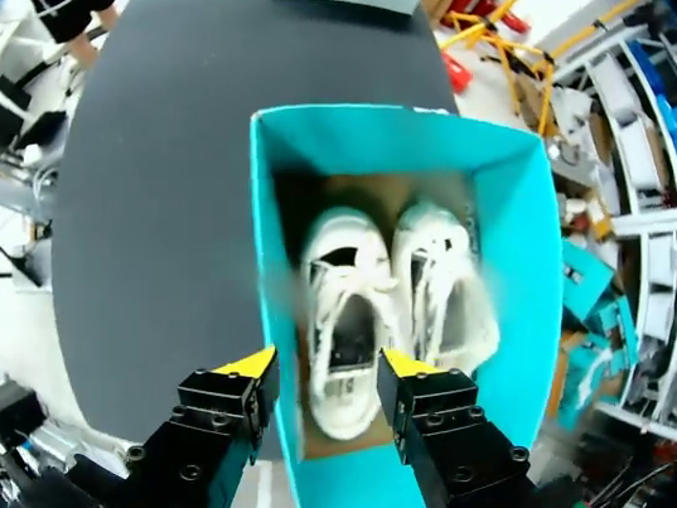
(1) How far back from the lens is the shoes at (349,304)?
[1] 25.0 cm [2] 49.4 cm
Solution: [1] 25.0 cm
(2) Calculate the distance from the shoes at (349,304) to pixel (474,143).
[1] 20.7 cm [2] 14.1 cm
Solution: [1] 20.7 cm
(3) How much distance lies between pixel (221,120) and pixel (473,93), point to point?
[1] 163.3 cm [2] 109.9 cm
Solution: [1] 163.3 cm
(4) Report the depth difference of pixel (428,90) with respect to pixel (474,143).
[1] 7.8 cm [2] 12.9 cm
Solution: [2] 12.9 cm
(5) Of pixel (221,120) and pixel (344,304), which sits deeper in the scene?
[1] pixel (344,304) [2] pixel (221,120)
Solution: [2] pixel (221,120)
